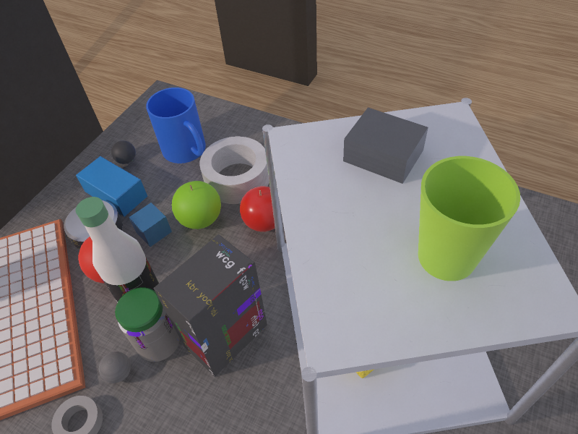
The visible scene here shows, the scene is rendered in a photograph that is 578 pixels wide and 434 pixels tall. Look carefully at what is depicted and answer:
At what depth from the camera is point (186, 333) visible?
0.603 m

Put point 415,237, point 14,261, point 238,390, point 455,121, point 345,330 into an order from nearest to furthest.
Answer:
1. point 345,330
2. point 415,237
3. point 455,121
4. point 238,390
5. point 14,261

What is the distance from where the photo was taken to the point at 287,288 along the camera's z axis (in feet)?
2.408

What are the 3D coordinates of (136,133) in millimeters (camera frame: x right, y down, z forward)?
(-296, -162, 970)

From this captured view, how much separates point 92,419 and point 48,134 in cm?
81.1

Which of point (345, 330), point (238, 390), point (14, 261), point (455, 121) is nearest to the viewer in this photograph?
point (345, 330)

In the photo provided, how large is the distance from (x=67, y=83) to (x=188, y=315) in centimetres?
89.9

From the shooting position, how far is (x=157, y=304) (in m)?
0.614

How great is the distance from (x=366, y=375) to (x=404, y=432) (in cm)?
7.9

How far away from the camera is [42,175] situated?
1227 millimetres

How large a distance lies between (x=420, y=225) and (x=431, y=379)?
0.295 meters

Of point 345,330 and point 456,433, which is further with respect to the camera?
point 456,433

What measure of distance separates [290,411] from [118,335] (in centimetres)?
26.7

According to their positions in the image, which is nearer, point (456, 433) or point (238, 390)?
point (456, 433)

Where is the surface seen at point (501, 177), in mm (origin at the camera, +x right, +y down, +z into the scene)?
(171, -32, 402)

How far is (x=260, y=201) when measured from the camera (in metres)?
0.758

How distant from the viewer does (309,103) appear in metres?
1.950

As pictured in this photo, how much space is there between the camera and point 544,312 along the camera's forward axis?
424 millimetres

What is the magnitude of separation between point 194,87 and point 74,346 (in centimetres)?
154.2

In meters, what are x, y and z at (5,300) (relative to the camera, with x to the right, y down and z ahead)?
(-0.415, 0.122, 0.731)

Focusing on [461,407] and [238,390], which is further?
[238,390]

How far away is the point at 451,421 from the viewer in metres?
0.597

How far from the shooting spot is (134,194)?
835 mm
